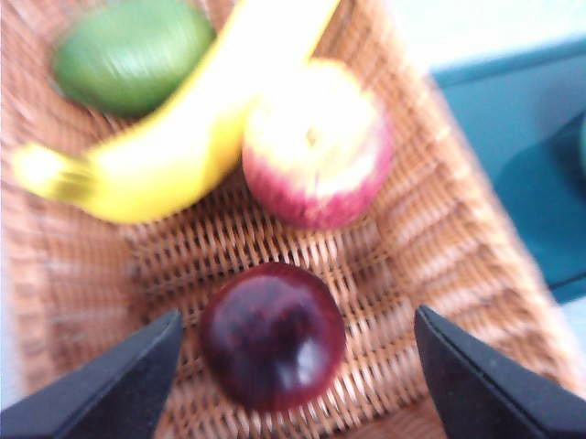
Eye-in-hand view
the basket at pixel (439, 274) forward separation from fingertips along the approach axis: 7 cm.
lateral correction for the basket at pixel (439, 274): Right.
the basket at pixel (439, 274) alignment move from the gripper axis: Right by 7 cm, down by 2 cm.
